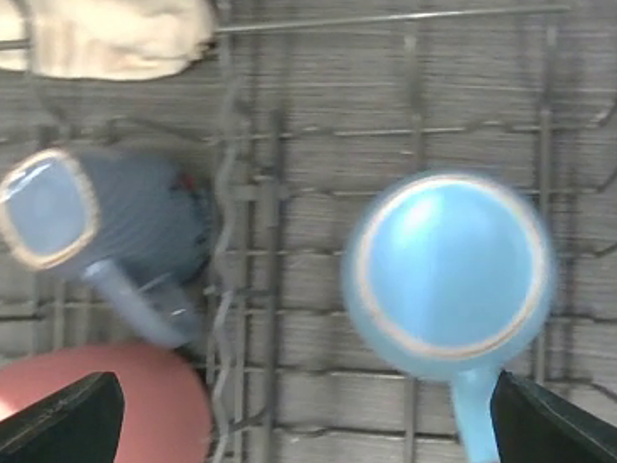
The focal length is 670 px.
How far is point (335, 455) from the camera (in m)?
0.321
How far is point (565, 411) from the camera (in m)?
0.114
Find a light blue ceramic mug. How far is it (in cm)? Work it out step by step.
Pixel: (448, 264)
Edges: (342, 272), (533, 338)
Apparent span = sqrt((533 - 342)^2 + (338 - 272)^2) = 202 px
Real span ≈ 6.3 cm
Distance = focal length * real span / apparent span = 670 * 6.3 / 202 = 20.9 cm
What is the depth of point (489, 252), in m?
0.199
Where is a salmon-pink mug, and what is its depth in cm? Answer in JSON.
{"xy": [166, 411], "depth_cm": 28.8}
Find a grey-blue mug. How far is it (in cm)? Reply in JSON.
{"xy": [114, 218], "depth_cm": 25.5}
